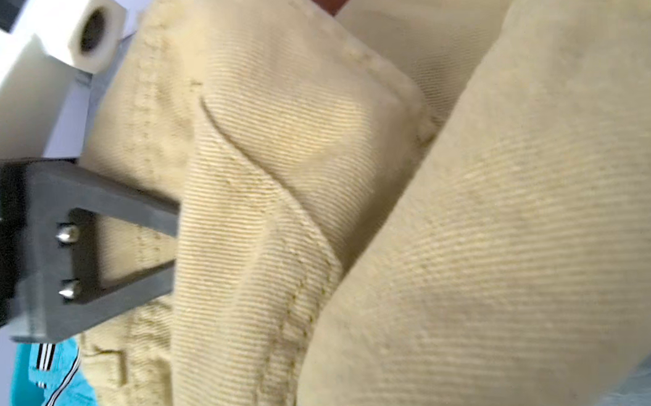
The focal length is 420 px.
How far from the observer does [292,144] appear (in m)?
0.128

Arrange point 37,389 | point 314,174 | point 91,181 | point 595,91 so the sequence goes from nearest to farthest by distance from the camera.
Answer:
point 595,91
point 314,174
point 91,181
point 37,389

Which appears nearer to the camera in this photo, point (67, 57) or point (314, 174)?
point (314, 174)

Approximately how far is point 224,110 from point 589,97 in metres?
0.097

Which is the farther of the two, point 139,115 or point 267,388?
point 139,115

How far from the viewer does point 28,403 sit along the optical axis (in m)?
0.547

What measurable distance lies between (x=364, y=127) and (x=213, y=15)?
0.203ft

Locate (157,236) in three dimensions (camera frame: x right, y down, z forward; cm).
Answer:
(-6.9, 1.3, 16.8)

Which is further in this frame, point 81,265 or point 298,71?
point 81,265

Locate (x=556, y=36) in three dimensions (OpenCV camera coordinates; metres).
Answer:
(0.059, -0.039, 0.108)

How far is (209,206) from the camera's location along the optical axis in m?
0.126

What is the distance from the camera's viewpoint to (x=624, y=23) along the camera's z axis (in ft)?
0.341

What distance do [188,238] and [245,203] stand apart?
0.069 ft

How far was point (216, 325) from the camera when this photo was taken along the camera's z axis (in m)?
0.119

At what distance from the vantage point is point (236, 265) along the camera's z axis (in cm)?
12.3

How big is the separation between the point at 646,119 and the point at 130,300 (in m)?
0.169

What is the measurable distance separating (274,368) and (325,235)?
0.037m

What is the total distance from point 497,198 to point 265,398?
2.88 inches

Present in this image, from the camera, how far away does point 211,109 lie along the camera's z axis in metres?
0.128

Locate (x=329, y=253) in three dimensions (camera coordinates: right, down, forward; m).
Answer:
(0.001, 0.013, 0.117)

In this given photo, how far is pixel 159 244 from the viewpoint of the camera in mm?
168

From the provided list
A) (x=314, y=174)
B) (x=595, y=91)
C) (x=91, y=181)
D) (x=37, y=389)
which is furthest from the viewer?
(x=37, y=389)

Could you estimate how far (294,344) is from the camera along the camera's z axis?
0.372 feet
